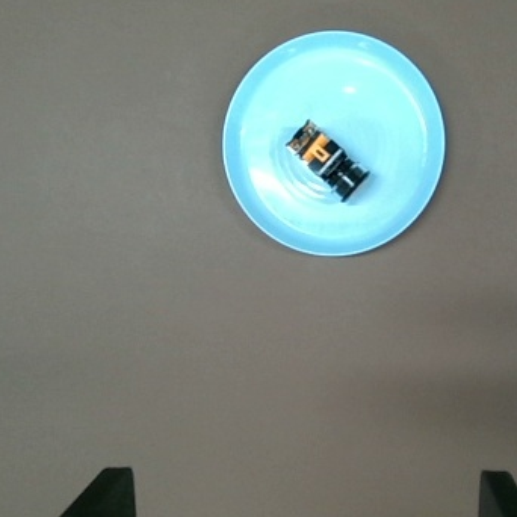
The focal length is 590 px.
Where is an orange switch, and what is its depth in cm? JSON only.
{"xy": [328, 164], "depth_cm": 46.9}
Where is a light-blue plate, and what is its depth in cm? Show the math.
Pixel: (265, 200)
Edges: (334, 30), (334, 256)
Size in the image = 256 - 30 = 226 px
True size ≈ 18.7 cm
Depth = focal length × true size / size in the image = 590 × 18.7 / 226 = 48.8 cm
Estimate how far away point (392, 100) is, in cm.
49.6
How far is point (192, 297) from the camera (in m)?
0.525
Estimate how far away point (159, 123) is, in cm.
51.4
